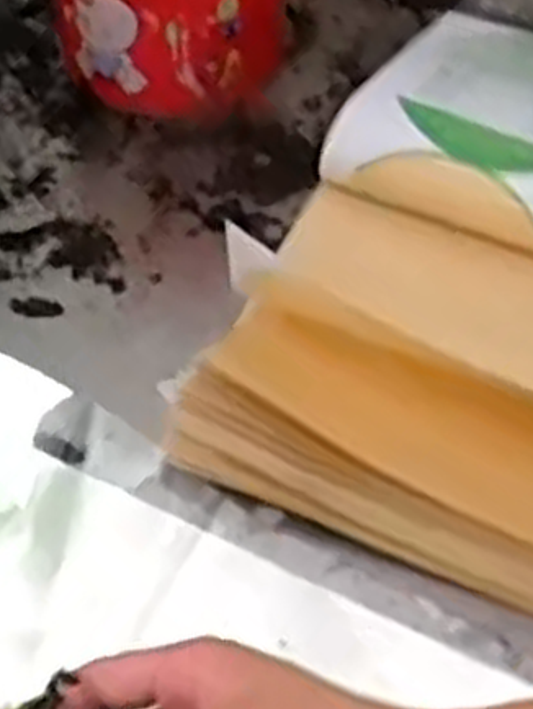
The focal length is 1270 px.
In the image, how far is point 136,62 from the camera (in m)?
0.85

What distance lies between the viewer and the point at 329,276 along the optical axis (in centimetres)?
79.3

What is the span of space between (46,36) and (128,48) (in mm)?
118

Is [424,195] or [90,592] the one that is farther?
[424,195]

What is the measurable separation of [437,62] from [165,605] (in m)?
0.39

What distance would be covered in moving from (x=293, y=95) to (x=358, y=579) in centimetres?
39.2

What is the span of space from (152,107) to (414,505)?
37.5cm

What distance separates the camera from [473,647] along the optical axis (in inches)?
24.38

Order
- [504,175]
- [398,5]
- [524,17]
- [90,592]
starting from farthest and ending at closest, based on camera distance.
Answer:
1. [398,5]
2. [524,17]
3. [504,175]
4. [90,592]

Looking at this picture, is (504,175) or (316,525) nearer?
(316,525)

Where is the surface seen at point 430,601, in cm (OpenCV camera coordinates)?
(8.0, 12.1, 63.5)

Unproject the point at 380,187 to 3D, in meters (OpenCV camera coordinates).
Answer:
(0.070, -0.103, 0.780)

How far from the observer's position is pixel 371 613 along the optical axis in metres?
0.63

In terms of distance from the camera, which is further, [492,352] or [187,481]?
[492,352]

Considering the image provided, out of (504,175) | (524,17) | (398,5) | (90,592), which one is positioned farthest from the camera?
(398,5)

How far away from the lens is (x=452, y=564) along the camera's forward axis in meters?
0.64

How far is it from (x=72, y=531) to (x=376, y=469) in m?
0.16

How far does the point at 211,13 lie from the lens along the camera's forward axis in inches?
32.40

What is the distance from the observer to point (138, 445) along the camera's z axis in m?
0.70

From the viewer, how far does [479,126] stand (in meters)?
0.77

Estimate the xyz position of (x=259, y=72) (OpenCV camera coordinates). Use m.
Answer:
(-0.005, -0.199, 0.883)

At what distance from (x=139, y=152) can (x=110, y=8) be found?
0.10 meters

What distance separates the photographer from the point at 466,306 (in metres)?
0.78
